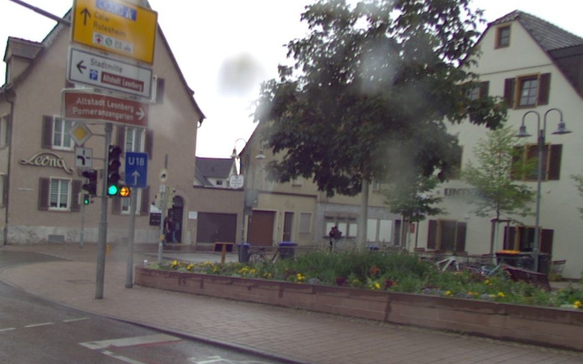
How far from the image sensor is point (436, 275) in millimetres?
12331

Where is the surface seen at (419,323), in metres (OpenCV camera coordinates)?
(1.84, 2.03, 8.91)

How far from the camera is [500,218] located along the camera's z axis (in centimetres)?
2666

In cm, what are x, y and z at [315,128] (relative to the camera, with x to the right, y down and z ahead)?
(46, -114, 1335)

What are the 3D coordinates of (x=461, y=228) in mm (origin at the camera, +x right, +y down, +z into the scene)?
(7410, 2085, 27845)

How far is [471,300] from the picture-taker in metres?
10.3

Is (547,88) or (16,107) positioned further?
(16,107)

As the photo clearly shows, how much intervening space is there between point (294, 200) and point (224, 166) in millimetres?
26957

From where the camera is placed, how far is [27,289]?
13.3 meters

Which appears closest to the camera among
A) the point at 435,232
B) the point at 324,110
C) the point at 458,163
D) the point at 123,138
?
the point at 458,163

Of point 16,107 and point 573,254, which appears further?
point 16,107

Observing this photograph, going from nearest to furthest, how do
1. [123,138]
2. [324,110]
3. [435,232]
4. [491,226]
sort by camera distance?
1. [324,110]
2. [491,226]
3. [435,232]
4. [123,138]

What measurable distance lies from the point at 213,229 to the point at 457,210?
14.5 metres

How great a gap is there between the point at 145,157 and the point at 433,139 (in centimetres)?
684

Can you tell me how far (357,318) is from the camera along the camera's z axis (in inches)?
383

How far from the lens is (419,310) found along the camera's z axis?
900 cm

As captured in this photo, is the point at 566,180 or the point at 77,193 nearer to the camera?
the point at 566,180

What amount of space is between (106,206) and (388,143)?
23.2 meters

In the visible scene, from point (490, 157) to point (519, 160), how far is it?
1.15 meters

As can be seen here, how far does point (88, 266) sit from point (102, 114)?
9.56 meters

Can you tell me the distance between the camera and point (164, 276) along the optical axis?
539 inches

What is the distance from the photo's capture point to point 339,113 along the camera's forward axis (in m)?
15.7

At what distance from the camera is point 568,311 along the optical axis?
7646 mm
